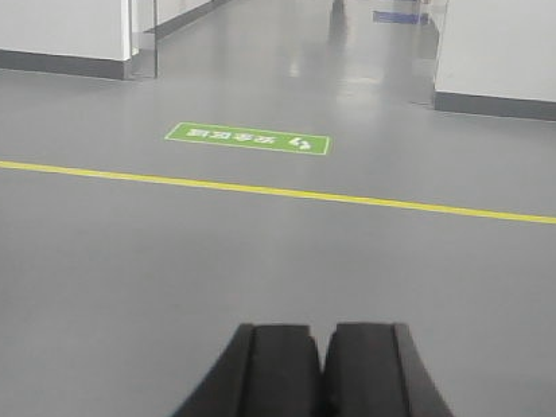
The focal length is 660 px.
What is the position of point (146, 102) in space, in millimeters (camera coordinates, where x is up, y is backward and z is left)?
(536, -3358, 664)

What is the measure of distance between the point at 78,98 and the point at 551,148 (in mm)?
2319

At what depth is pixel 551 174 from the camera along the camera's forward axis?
279.3 centimetres

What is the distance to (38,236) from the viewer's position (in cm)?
203.9

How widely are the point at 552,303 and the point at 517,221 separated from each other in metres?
0.541

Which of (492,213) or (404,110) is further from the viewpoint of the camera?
(404,110)

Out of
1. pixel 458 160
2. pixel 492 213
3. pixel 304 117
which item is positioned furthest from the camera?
pixel 304 117

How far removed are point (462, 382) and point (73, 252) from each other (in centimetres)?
113.9

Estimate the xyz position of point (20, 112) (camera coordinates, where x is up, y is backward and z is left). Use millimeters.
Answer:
(446, -3102, 1178)

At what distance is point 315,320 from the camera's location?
171.5cm

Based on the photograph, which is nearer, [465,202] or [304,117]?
[465,202]

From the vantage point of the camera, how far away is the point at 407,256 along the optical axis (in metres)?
2.050

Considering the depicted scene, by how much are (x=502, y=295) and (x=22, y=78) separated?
110.91 inches

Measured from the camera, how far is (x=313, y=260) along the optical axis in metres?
1.999

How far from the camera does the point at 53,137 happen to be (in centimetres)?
282.7

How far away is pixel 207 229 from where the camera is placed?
213.7 centimetres

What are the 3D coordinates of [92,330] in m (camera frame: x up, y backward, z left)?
(-0.291, -1.636, 0.444)

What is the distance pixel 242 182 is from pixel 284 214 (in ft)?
1.017

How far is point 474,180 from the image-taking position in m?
2.656

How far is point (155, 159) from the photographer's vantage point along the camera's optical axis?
8.749 ft

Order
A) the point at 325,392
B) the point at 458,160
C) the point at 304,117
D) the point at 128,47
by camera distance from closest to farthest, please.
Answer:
the point at 325,392 < the point at 458,160 < the point at 304,117 < the point at 128,47

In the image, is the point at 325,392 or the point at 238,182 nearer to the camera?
the point at 325,392

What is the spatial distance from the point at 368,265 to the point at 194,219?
23.55 inches
